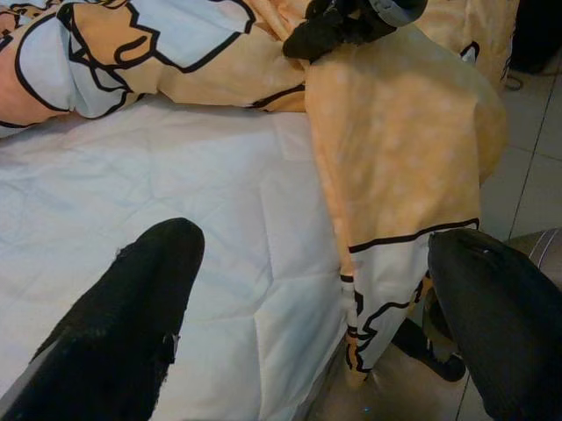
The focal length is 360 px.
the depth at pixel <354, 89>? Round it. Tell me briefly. The depth is 32 centimeters.
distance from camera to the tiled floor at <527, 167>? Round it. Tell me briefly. It's about 101 centimeters away.
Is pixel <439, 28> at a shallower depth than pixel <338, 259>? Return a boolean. False
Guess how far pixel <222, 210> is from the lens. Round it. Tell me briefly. Pixel <222, 210> sits about 31 centimeters away.
